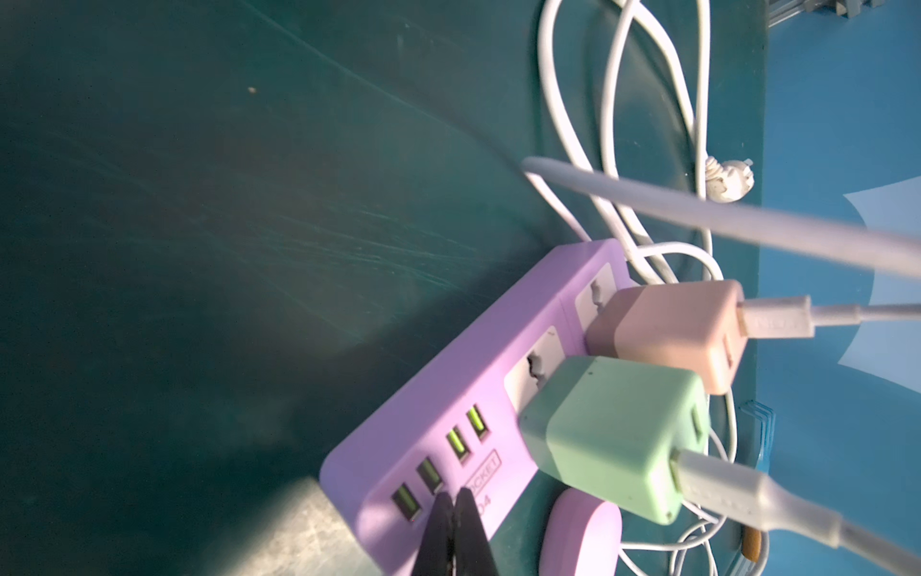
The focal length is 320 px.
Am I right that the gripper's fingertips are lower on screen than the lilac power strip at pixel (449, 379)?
Yes.
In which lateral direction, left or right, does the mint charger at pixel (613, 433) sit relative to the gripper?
Right.
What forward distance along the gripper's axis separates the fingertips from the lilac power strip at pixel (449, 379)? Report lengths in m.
0.030 meters.
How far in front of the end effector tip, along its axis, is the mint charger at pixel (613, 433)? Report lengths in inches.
0.4 inches.
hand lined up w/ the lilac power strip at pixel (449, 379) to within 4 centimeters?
Yes.
